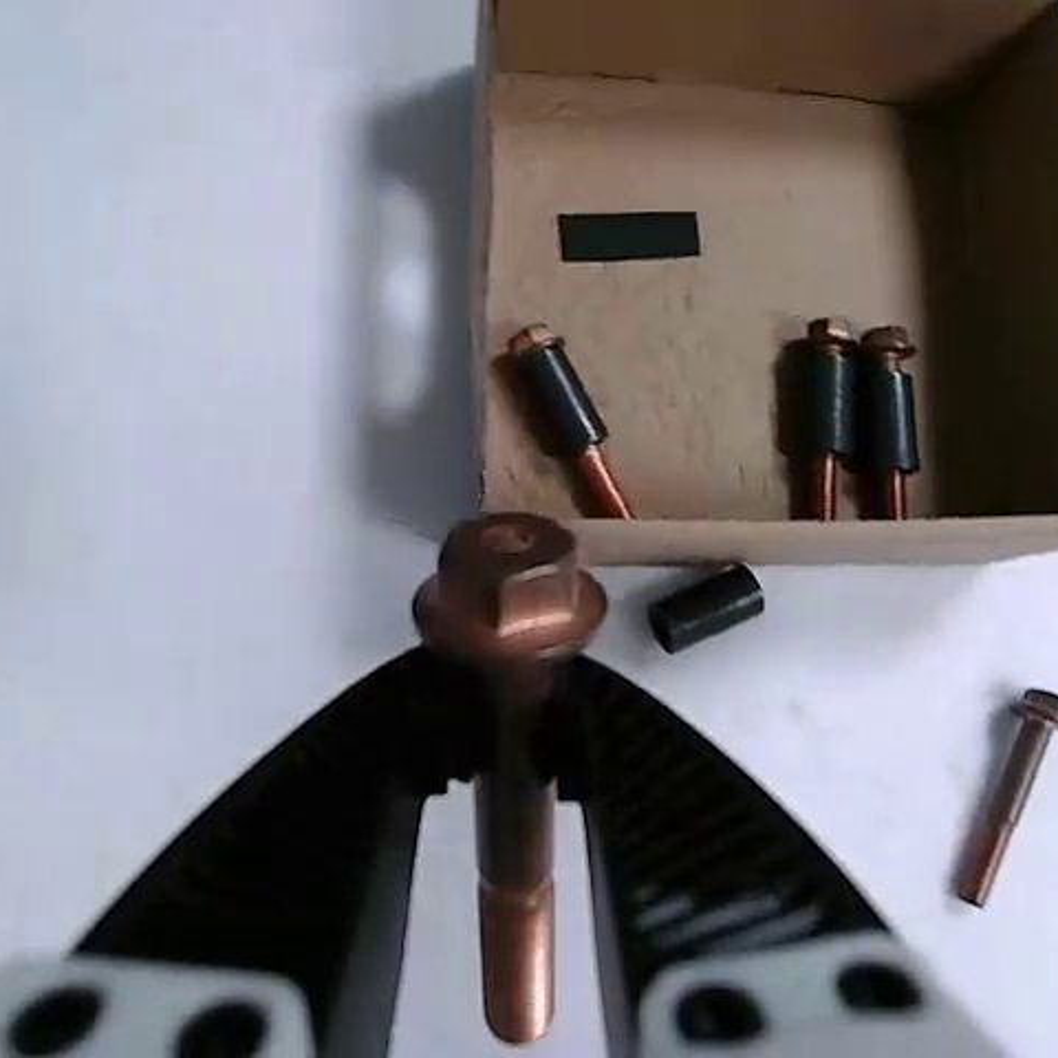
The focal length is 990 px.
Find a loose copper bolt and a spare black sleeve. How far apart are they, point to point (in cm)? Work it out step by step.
Loose copper bolt: at (1008, 794), depth ~ 32.2 cm
Spare black sleeve: at (706, 607), depth ~ 31.3 cm
Difference across the image ~ 11.6 cm
Depth difference = 32.2 - 31.3 = 0.9 cm
Total distance = sqrt(difference across the image**2 + depth difference**2) = sqrt(11.6**2 + 0.9**2) = 11.6 cm
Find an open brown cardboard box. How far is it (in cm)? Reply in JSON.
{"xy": [799, 534], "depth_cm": 27.5}
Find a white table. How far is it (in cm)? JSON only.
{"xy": [113, 441], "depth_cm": 31.3}
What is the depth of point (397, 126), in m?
0.35
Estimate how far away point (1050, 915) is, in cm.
32.4
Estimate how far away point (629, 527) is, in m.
0.26
